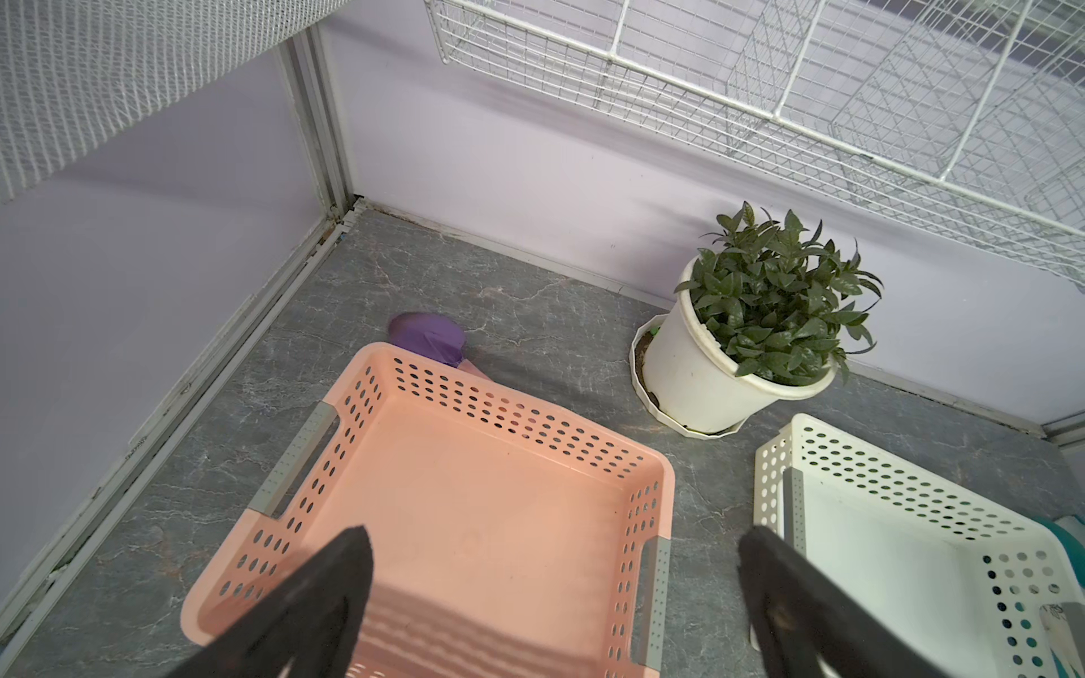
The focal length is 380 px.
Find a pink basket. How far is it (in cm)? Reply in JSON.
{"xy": [510, 504], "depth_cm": 37.0}
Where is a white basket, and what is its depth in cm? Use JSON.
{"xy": [932, 556], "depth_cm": 43.5}
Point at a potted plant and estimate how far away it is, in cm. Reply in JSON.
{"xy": [743, 349], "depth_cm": 33.2}
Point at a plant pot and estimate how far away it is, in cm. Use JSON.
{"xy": [706, 399], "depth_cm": 39.5}
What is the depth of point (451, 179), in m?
0.519
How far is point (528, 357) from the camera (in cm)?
46.9
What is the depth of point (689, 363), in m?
0.383
